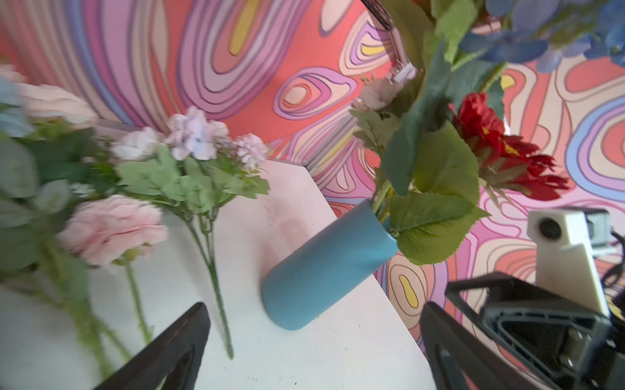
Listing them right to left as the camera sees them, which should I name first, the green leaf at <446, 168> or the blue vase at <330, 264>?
The green leaf.
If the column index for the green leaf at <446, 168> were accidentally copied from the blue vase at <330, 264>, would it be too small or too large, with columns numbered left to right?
Too small.
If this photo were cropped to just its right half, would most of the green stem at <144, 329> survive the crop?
No.
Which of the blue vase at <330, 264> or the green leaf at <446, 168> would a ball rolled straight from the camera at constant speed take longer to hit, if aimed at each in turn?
The blue vase.
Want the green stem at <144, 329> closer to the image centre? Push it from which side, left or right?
Left.
